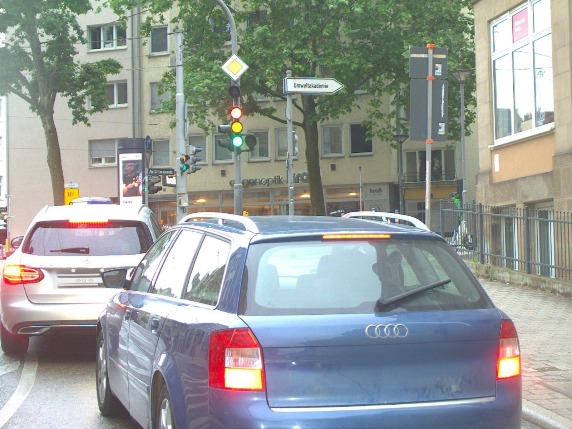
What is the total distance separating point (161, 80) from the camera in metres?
63.1

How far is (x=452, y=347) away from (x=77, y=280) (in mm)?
6468

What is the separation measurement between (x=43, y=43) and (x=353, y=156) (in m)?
15.2

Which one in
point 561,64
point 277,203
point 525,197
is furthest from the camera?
point 277,203

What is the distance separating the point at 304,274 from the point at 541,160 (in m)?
14.4

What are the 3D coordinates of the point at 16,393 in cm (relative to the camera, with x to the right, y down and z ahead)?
(-215, 142, 980)

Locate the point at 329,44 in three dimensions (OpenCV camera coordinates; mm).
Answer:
(1847, -7243, 52552)

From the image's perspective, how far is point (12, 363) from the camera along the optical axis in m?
11.7

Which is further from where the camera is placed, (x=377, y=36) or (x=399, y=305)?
(x=377, y=36)

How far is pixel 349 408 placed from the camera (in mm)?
5379

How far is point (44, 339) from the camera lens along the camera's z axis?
11.3m

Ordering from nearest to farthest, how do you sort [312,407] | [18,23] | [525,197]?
[312,407] → [525,197] → [18,23]

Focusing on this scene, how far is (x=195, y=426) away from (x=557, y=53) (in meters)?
17.3

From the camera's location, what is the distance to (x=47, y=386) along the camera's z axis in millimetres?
10039

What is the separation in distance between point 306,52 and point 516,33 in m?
29.5

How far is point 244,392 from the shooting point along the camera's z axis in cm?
550

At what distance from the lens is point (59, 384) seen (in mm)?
11081

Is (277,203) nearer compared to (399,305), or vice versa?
(399,305)

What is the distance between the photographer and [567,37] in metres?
18.3

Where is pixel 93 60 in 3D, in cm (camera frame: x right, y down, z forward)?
(-1014, -802, 6454)

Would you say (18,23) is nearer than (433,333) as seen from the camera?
No

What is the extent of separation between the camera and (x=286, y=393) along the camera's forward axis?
5.38 m

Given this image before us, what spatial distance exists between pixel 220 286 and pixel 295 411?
0.99m
